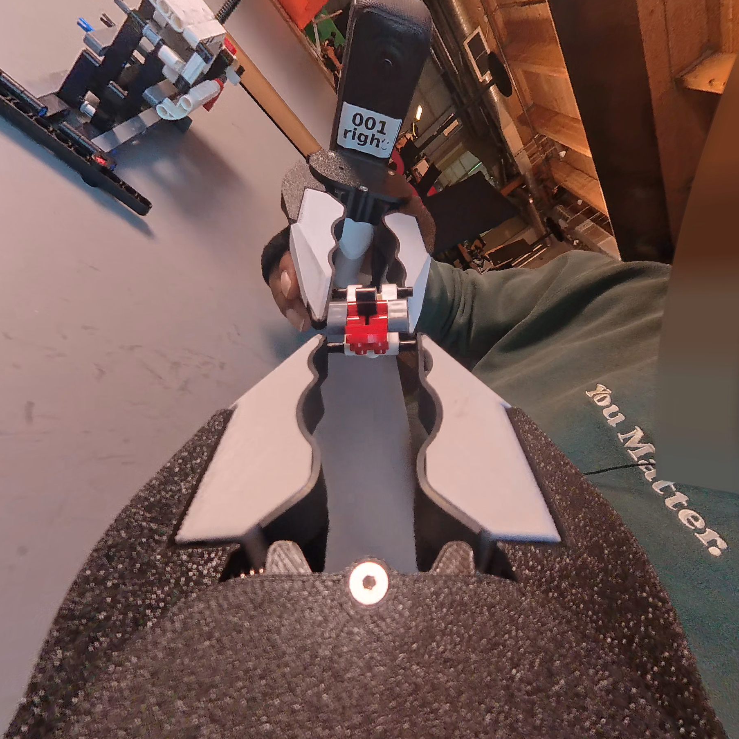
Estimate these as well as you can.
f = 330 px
what is distance of the point at [495, 338] to the camera
Measure in metres.
0.411 meters
camera to the point at [511, 289] longer than camera to the point at [45, 129]?
yep
Report the depth value at the point at [288, 412]. Measure in metres.
0.093 meters
Depth reading at the point at [509, 265] (metres)?
4.484 meters
Judge whether the point at [312, 481] lies more than 0.2 meters away from the camera.
nope
